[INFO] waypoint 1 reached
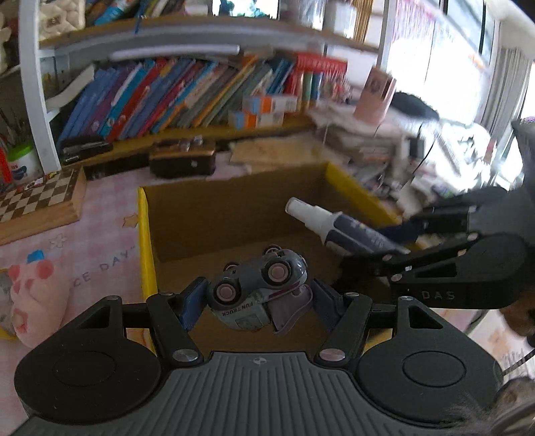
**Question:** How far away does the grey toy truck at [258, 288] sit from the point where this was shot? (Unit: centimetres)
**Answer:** ~12.6 cm

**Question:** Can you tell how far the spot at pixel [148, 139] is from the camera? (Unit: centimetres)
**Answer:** ~53.4 cm

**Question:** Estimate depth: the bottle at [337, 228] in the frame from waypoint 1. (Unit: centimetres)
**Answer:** ~19.5 cm

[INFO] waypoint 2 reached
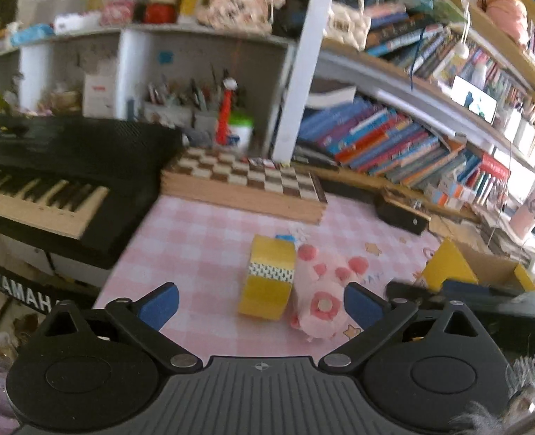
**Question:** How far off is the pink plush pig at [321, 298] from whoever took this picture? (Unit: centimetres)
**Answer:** ~24.2 cm

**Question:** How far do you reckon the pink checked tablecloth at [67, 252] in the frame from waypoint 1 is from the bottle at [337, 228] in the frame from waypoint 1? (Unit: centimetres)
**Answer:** ~37.9 cm

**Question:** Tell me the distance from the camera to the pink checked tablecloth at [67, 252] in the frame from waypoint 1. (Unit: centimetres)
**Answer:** ~30.4 cm

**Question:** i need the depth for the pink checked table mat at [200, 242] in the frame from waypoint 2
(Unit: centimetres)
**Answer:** ~35.6 cm

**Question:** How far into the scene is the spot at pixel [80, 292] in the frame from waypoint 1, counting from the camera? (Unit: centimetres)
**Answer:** ~25.8 cm

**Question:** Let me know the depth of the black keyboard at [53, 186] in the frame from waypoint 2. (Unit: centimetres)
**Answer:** ~34.2 cm

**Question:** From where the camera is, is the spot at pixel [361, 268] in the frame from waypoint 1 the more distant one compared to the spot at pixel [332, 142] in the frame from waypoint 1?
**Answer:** no

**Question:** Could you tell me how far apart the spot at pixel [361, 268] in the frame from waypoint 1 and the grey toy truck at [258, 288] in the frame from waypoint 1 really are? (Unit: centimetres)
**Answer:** ~9.0 cm

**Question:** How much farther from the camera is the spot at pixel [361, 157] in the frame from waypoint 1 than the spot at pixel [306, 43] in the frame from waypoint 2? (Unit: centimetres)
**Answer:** 14.7 cm

